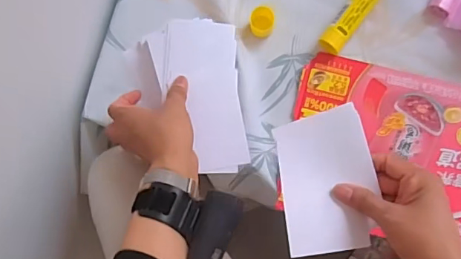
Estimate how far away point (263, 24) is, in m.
0.56
